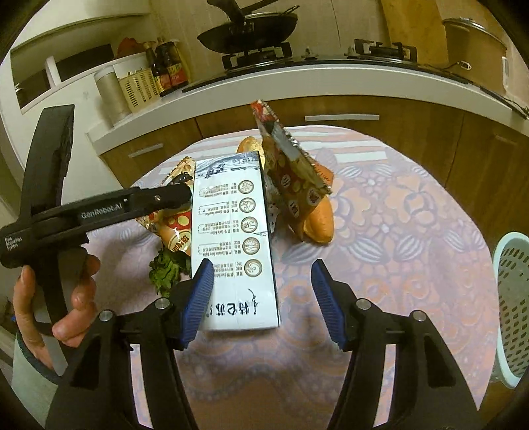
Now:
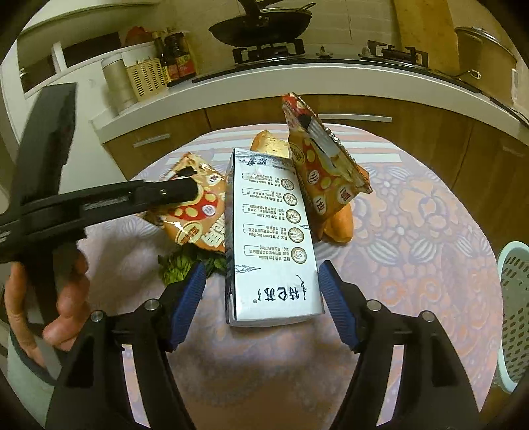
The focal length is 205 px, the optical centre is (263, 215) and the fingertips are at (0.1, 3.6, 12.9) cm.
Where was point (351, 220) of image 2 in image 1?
[331, 220]
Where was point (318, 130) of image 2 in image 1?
[280, 135]
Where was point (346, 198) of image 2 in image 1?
[315, 200]
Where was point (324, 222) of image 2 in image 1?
[301, 224]
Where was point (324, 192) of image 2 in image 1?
[296, 195]
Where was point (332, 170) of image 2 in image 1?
[300, 173]
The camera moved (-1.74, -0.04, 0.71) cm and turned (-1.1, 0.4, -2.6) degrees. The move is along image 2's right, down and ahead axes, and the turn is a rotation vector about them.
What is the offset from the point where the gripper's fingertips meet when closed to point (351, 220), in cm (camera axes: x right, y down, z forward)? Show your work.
In image 1: (331, 220)
Lens distortion: too large to triangulate
Depth by eye ~ 16.3 cm
Right of the camera ~ 7.5 cm
Down from the camera ~ 0.4 cm
Offset = (right, down, depth) - fingertips = (7.5, 0.4, 16.3) - (0.1, 3.6, 12.9) = (7.4, -3.2, 3.4) cm
Between the fingers? no
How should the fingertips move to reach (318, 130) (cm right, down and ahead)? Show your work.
In image 1: (280, 135)
Lens distortion: too large to triangulate
Depth by eye ~ 11.0 cm
Right of the camera ~ 3.2 cm
Down from the camera ~ -5.0 cm
Offset = (right, down, depth) - fingertips = (3.2, -5.0, 11.0) - (0.1, 3.6, 12.9) = (3.1, -8.6, -1.9) cm
Between the fingers? no
